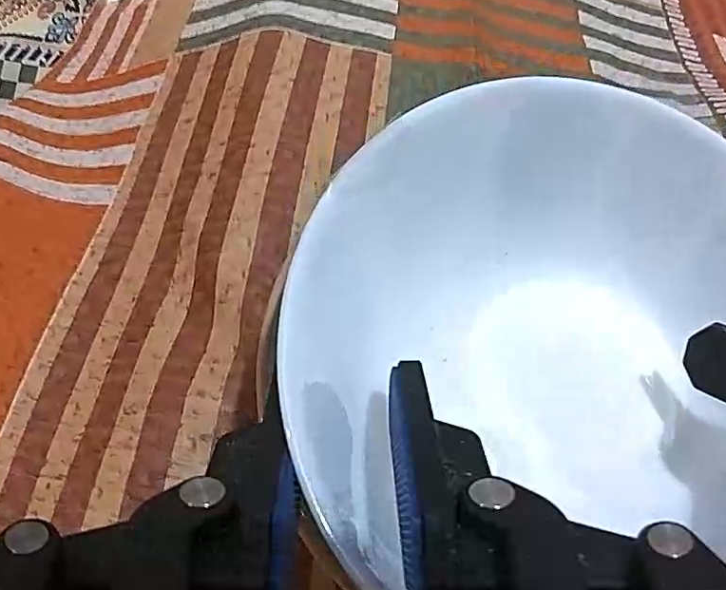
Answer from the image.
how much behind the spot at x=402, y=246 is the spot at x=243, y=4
roughly 0.150 metres
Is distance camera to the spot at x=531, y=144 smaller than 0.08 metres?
nope
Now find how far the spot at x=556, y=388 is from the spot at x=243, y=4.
roughly 0.257 metres
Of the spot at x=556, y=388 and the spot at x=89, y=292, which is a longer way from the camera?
the spot at x=89, y=292
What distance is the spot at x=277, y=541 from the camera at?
roughly 0.077 metres
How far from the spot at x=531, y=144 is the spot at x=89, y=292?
roughly 0.170 metres
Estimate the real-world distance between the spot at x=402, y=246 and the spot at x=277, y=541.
roughly 0.079 metres
